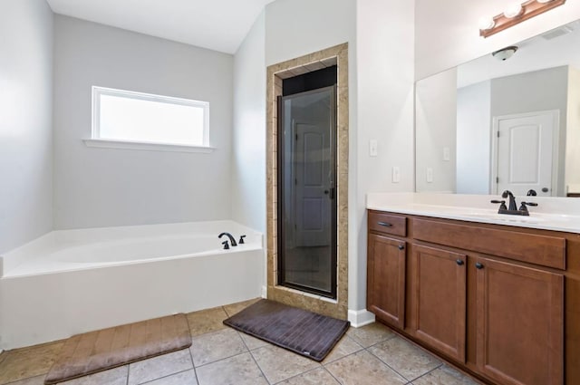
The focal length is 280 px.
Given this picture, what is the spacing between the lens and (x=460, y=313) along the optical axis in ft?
4.85

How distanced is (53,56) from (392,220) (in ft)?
11.3

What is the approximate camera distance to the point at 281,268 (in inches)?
101

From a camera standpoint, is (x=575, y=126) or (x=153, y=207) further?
(x=153, y=207)

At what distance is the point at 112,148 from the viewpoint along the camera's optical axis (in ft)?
9.68

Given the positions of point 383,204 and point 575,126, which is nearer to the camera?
point 575,126

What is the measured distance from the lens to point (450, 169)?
6.98 feet

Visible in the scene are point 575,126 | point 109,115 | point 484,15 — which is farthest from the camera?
point 109,115

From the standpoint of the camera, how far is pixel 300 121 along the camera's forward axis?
254 centimetres

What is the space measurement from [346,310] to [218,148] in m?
2.42

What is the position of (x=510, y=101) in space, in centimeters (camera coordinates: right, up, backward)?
(144, 59, -180)

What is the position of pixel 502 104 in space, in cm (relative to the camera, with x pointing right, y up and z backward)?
(141, 59, -185)

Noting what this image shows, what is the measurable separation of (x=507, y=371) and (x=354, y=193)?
4.13 feet

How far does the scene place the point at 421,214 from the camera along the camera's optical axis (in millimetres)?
1716

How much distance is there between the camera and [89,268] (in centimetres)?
199

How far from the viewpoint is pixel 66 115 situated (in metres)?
2.75

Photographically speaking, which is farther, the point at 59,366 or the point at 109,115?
the point at 109,115

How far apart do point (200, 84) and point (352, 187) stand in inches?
94.6

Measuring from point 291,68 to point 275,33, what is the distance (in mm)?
398

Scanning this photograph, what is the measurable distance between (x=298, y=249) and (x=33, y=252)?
218 centimetres

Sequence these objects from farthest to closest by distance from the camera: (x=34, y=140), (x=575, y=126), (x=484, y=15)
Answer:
1. (x=34, y=140)
2. (x=484, y=15)
3. (x=575, y=126)

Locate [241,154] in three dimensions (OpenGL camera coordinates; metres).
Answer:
(-0.57, 0.45, -3.26)

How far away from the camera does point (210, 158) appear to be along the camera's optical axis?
11.4 ft
